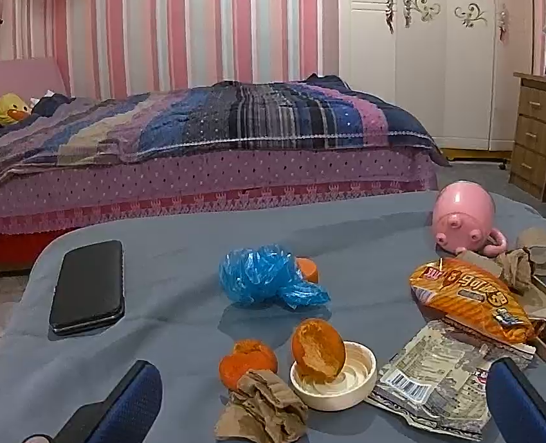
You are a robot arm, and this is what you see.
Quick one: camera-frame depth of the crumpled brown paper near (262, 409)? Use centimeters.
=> About 22.6 cm.
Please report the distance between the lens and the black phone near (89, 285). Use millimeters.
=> About 395 mm.
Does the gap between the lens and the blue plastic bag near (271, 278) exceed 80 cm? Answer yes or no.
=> No.
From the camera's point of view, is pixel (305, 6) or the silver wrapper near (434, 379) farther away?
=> Pixel (305, 6).
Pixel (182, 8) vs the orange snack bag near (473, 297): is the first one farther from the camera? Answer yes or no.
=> Yes.
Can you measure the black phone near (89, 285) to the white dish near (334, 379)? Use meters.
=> About 0.279 m.
